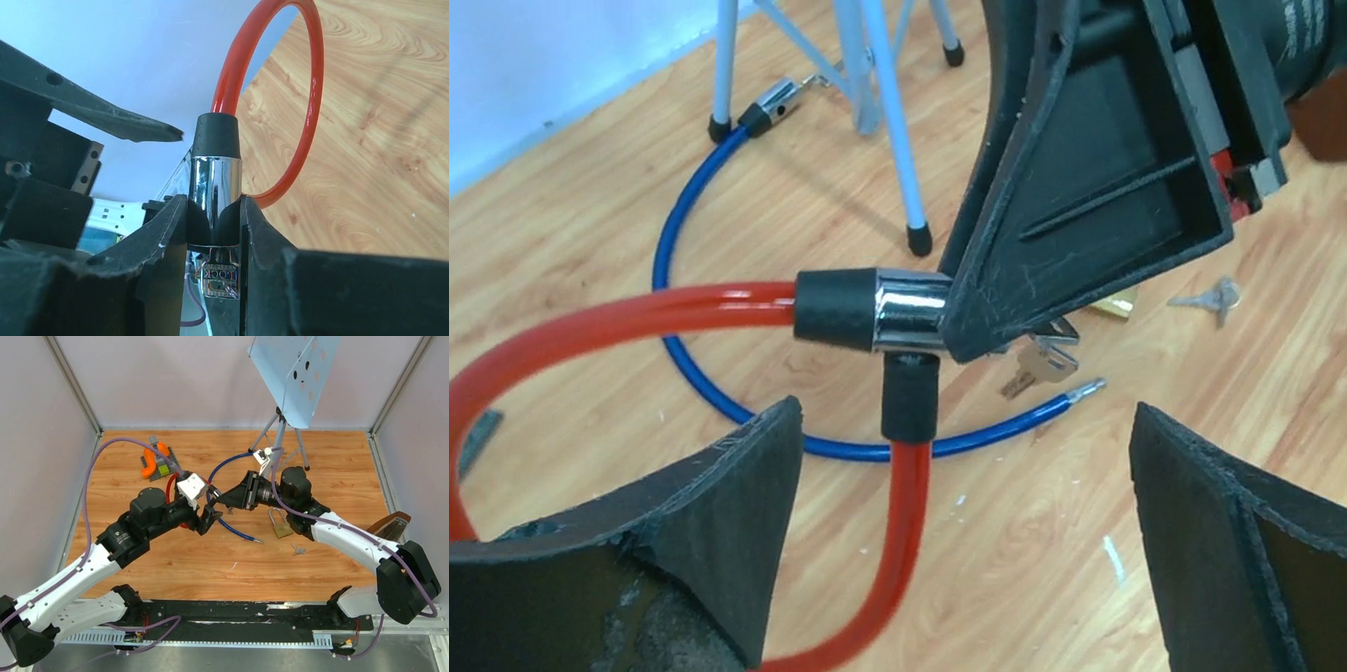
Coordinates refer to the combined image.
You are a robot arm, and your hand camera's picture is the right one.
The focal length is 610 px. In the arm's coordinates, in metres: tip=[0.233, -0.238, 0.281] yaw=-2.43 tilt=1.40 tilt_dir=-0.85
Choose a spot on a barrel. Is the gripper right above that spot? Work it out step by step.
Barrel: at (909, 310)
Where the gripper would land: (969, 577)
Error right in the picture ≈ -0.017 m
Error up in the picture ≈ 0.029 m
Picture right, in the arm's axes = (cos(yaw), sin(yaw)) = (cos(-2.43), sin(-2.43)) = (-0.757, -0.653)
Picture up, in the arm's axes = (-sin(yaw), cos(yaw)) = (0.653, -0.757)
Move = error right × picture right + error up × picture up = -0.017 × (-0.757, -0.653) + 0.029 × (0.653, -0.757) = (0.032, -0.011) m
New position = tip + move = (0.233, -0.238) + (0.032, -0.011) = (0.265, -0.249) m
Distance to move = √(0.032² + (-0.011)²) = 0.034 m
Lined up (within 0.02 m)? 0.034 ≥ 0.02, so no
